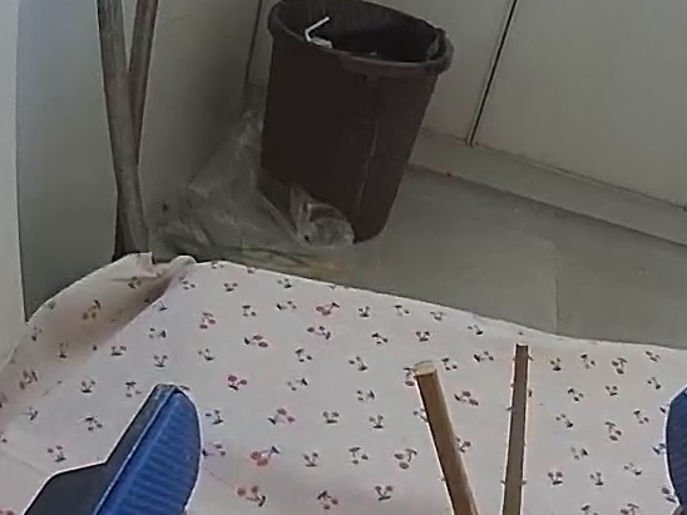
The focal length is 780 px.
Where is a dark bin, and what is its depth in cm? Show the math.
Location: (350, 93)
Opposite edges: (269, 81), (413, 139)
Apparent span = sqrt((413 - 269)**2 + (139 - 81)**2) = 155 px
Physical span ~ 21.3 cm
Depth = focal length * physical span / apparent span = 780 * 21.3 / 155 = 107.2 cm
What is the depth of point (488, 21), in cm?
119.9
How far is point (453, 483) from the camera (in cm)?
27.0
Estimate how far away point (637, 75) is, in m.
1.210
